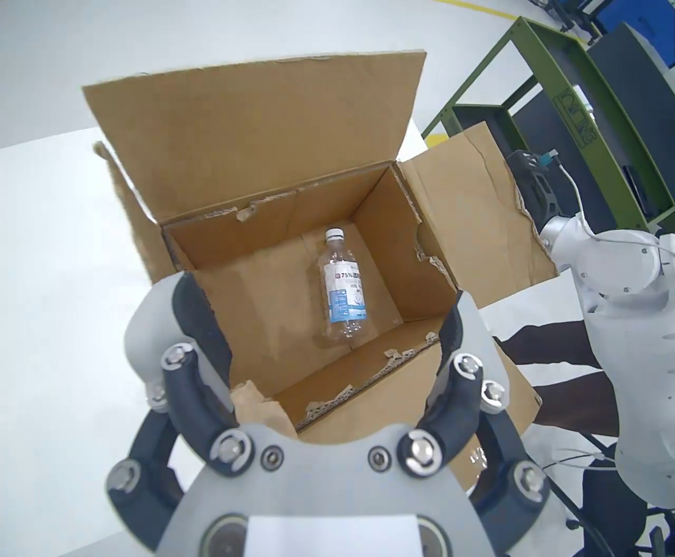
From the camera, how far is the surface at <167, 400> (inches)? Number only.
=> 2.9
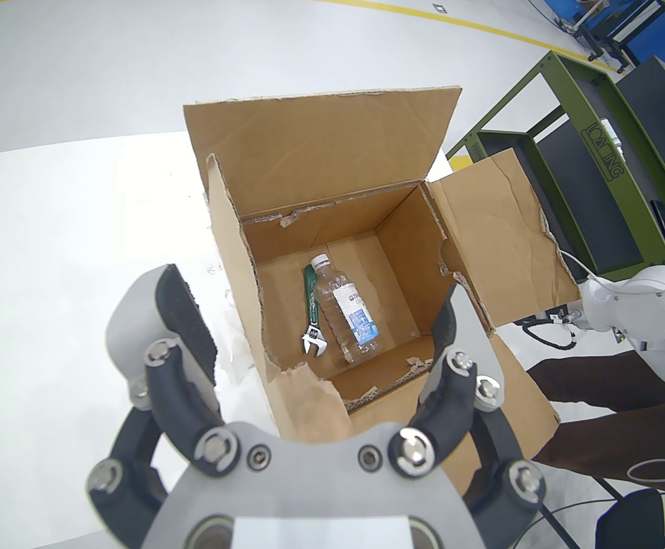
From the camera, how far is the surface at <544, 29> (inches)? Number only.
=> 117.1
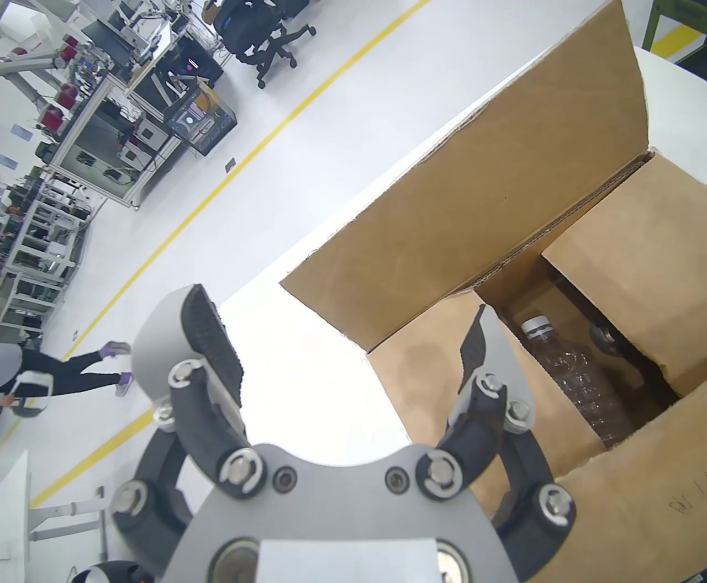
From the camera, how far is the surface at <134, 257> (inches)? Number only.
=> 100.9
